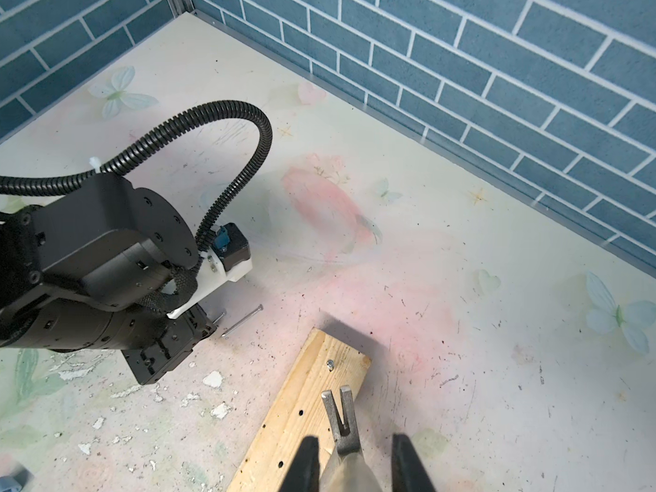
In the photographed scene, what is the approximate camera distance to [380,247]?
1.514ft

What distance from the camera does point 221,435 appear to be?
354mm

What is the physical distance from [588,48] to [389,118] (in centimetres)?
29.8

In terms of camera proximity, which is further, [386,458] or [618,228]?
[618,228]

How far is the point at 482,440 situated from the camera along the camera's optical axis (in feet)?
1.153

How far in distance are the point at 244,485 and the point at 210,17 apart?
781 millimetres

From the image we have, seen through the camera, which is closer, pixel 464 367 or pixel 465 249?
pixel 464 367

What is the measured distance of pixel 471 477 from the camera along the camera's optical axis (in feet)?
1.099

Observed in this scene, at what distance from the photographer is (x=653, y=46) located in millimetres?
315

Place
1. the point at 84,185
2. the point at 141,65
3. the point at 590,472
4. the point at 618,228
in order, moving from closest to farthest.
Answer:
the point at 84,185 < the point at 590,472 < the point at 618,228 < the point at 141,65

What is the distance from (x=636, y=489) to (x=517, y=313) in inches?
8.87

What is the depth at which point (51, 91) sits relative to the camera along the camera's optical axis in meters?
0.601

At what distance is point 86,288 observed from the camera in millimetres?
167

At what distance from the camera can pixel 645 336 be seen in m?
0.406

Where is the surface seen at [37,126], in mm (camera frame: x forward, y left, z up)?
(542, 454, 173)

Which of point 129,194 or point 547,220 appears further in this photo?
point 547,220

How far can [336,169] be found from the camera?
20.53 inches

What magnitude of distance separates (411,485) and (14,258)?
0.603 ft

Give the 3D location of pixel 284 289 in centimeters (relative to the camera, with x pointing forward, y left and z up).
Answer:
(43.1, 5.7, -5.7)

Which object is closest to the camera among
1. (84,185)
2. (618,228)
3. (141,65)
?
(84,185)

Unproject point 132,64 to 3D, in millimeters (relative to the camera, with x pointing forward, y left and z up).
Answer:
(610, 346, 299)

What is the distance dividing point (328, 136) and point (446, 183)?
21.1cm

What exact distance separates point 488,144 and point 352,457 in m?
0.527
